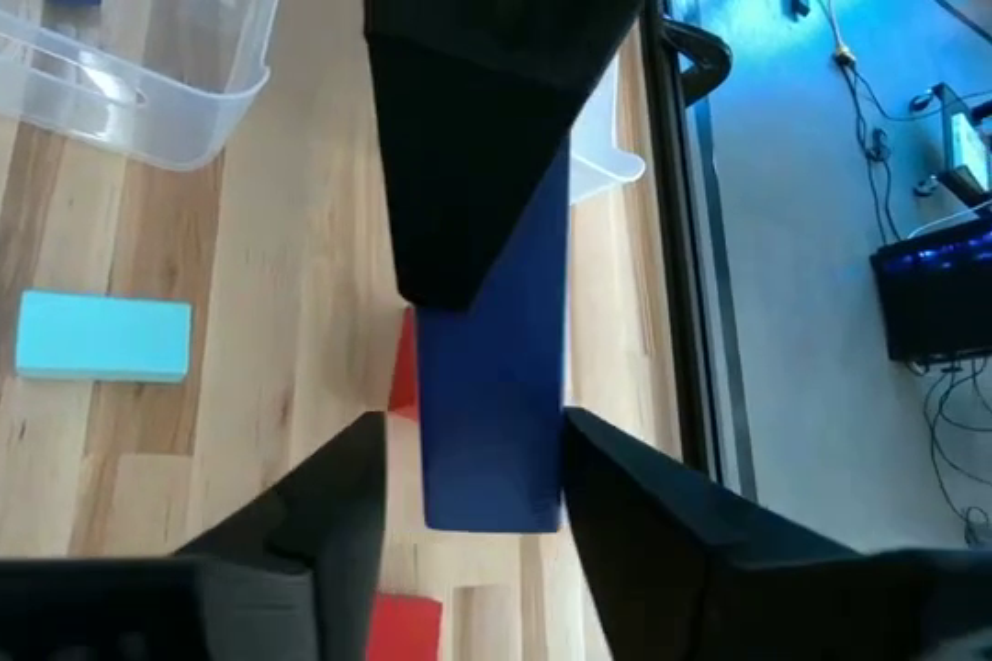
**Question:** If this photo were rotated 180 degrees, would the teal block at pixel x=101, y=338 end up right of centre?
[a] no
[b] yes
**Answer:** [b] yes

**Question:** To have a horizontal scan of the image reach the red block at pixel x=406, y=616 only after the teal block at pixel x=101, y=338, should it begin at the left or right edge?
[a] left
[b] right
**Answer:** [a] left

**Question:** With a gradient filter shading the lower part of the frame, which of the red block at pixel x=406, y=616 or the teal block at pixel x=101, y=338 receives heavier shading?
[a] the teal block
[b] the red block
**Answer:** [b] the red block

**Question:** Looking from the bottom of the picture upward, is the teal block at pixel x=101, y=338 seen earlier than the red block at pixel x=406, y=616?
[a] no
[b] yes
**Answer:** [a] no

